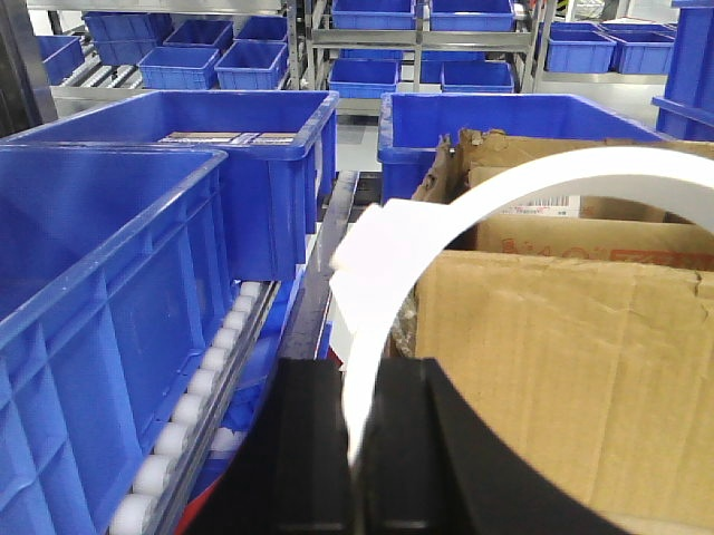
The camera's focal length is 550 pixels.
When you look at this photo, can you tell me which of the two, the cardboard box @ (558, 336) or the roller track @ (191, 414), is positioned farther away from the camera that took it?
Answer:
The roller track
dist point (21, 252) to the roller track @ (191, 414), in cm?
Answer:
30 cm
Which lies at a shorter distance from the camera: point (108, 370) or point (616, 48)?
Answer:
Point (108, 370)
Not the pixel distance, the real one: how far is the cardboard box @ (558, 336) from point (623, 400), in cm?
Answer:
5 cm
